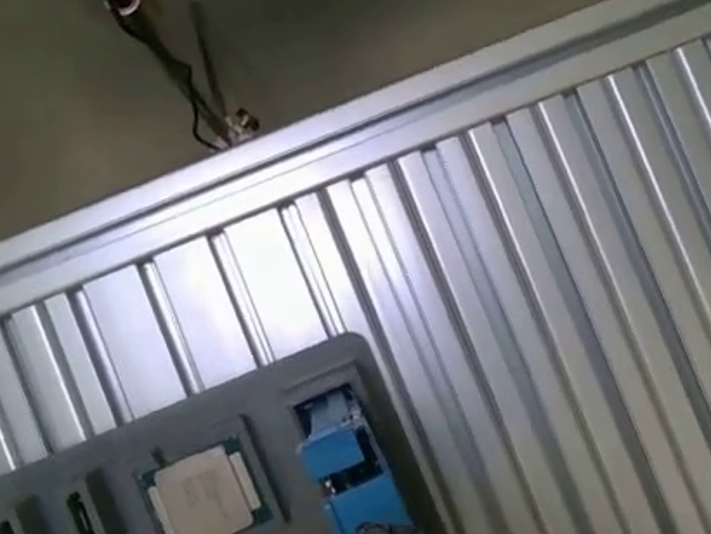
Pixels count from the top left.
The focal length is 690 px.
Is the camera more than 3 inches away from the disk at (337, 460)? yes
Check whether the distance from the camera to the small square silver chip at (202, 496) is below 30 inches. yes
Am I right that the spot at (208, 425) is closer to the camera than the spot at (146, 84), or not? yes
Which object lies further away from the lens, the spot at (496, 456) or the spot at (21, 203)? the spot at (21, 203)
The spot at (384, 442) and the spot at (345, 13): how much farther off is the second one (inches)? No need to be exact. ~35 inches
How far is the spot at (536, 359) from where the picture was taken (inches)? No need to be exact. ~14 inches
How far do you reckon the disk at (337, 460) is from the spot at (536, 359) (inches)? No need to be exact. ~8 inches
